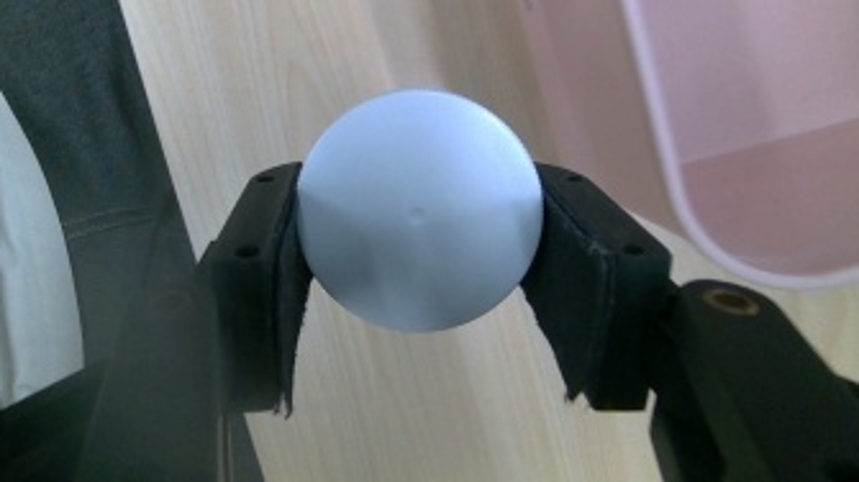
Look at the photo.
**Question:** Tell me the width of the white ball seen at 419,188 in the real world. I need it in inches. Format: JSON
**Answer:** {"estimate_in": 1.6}

